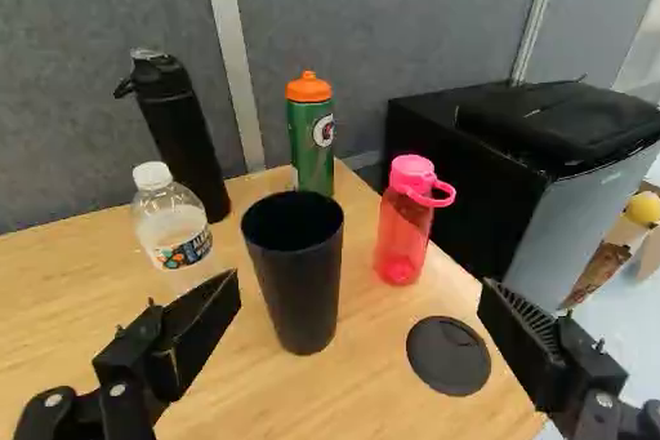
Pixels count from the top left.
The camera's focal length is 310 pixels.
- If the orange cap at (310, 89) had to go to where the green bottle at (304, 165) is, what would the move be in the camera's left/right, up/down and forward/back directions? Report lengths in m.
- left: 0.018 m / down: 0.102 m / forward: 0.062 m
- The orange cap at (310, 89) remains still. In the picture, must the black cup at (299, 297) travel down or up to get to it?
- up
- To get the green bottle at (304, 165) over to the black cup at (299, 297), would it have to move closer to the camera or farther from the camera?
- closer
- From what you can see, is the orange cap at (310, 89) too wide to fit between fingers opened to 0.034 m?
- yep
